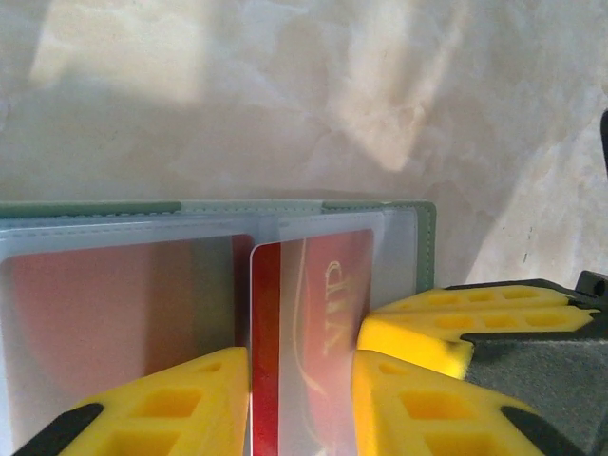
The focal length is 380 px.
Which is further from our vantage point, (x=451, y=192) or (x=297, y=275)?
(x=451, y=192)

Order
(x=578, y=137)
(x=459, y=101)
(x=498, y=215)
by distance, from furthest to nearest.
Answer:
1. (x=578, y=137)
2. (x=498, y=215)
3. (x=459, y=101)

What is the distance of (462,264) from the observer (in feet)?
0.569

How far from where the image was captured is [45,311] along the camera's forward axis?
0.238ft

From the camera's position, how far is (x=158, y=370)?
8.8cm

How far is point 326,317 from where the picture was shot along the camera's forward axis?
4.51 inches

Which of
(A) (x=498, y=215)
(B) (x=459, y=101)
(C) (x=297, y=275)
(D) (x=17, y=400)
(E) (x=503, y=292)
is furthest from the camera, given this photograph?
(A) (x=498, y=215)

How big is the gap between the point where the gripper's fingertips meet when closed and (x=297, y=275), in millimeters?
25

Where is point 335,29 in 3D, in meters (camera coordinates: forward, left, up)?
(0.116, -0.012, 0.063)

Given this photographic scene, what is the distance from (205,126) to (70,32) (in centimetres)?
3.4

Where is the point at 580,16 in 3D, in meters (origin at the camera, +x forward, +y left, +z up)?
(0.219, -0.167, 0.127)

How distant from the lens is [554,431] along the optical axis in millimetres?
57

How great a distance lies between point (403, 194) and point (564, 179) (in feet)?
0.511

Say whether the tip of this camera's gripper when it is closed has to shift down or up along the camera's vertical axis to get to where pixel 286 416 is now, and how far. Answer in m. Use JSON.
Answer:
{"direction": "down", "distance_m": 0.020}

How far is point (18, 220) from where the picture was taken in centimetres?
7.4

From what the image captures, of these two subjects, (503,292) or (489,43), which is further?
(489,43)

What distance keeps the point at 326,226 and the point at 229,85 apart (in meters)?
0.048

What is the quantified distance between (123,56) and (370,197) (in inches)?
3.40

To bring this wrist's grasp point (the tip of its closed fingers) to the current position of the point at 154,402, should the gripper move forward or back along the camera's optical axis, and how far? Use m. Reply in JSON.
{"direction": "back", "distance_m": 0.023}

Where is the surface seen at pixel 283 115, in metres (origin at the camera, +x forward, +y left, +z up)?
(0.109, 0.004, 0.034)

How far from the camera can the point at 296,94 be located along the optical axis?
0.111 metres

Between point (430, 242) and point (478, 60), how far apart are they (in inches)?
3.30

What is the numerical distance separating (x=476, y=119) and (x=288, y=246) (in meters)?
0.118

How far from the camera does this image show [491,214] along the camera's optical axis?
0.604ft

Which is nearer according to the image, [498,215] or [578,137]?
[498,215]

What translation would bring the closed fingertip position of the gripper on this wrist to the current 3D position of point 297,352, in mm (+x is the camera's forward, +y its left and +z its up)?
(15, 1, -1)

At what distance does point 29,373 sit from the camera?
0.238 feet
